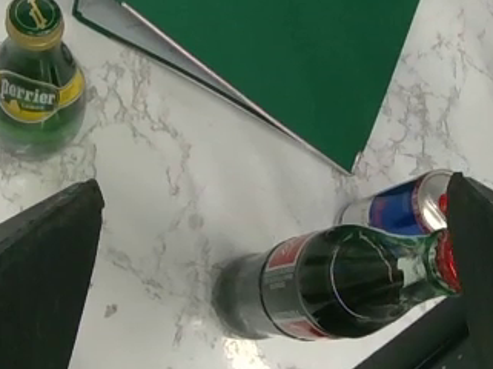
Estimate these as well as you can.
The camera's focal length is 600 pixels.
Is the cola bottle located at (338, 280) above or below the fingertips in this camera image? Below
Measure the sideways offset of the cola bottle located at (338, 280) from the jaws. Right 33 mm
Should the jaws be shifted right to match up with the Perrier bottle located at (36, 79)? No
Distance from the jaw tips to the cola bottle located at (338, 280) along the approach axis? Approx. 50 mm
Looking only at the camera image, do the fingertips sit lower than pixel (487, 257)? No
